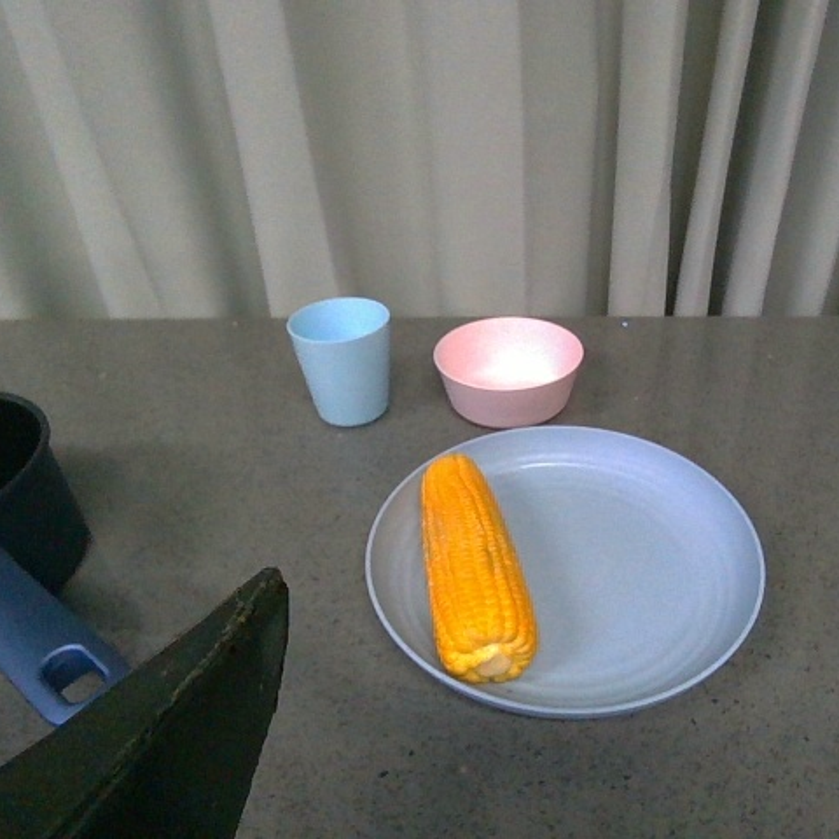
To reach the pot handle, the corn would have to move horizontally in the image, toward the left.
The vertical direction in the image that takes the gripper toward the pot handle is down.
